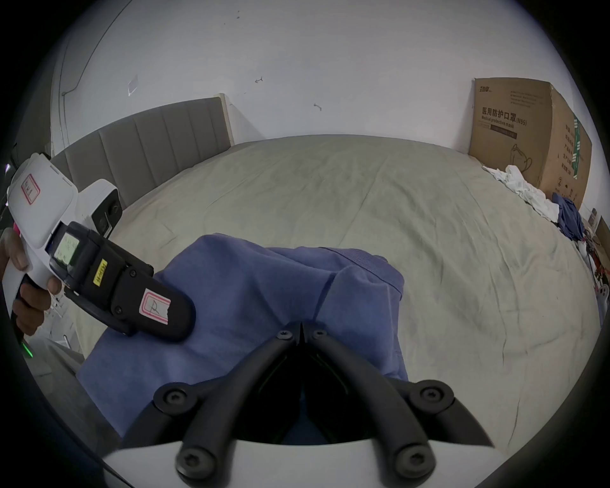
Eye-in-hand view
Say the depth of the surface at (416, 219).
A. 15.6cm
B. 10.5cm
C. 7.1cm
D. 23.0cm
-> D.
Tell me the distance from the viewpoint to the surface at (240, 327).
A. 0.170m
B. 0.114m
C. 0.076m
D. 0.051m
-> B.
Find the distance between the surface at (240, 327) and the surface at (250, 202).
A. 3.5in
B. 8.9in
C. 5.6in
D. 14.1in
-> B.
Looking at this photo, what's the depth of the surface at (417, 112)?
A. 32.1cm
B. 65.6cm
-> B.
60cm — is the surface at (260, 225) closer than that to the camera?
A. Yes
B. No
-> A.
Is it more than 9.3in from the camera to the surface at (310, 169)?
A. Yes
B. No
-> A.
